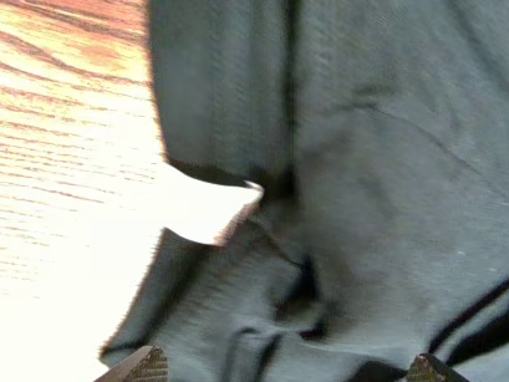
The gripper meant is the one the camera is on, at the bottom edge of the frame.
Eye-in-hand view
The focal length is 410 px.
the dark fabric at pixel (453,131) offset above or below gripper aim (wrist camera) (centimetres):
up 4
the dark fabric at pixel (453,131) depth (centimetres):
14
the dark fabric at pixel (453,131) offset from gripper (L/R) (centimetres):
right 6
